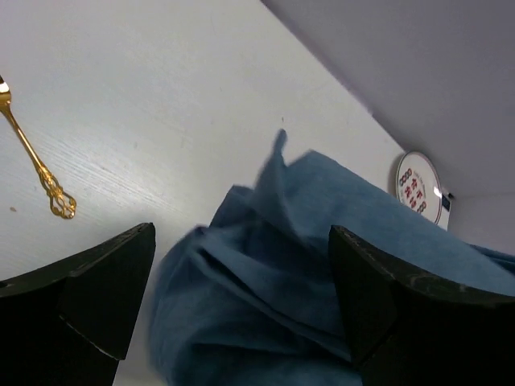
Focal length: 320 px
By how much should the gripper move forward to bring its tips level with the slim gold utensil seen at (63, 204) (metres)? Roughly is fine. 0.14 m
How far left/right must the TCP travel to sit in line with the slim gold utensil seen at (63, 204) (metres)? Roughly is fine. 0.21 m to the left
